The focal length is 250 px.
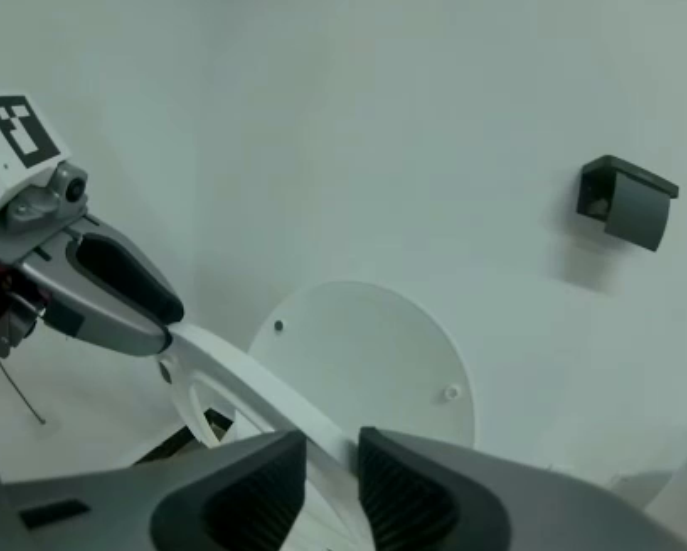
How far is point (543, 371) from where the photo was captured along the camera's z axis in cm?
48.7

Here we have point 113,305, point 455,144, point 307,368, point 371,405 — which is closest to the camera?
point 113,305

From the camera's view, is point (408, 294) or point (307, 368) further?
point (408, 294)

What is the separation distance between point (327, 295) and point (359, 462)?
24.9 cm

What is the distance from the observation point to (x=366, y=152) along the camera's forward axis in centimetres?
56.1

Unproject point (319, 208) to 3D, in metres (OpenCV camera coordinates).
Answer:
(-0.059, -0.168, 0.623)

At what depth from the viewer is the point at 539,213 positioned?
17.85 inches

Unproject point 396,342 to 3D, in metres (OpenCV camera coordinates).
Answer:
(0.064, 0.080, 0.293)

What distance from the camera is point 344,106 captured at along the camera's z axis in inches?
21.95

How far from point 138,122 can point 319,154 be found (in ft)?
1.636

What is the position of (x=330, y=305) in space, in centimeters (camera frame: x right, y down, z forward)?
(-1.7, 4.0, 33.5)

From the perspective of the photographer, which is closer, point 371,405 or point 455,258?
point 371,405

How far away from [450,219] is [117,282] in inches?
21.99

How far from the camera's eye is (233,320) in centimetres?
79.9

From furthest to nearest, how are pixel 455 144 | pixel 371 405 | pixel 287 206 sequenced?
pixel 287 206 → pixel 455 144 → pixel 371 405

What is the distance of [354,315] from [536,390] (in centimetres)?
53.3

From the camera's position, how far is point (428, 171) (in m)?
0.523

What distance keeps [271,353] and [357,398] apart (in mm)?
151

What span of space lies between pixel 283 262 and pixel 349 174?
286 mm

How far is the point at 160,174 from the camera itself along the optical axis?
61.9 centimetres

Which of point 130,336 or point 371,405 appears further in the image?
point 371,405

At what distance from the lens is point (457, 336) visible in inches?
21.80

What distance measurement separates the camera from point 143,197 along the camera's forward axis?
586mm
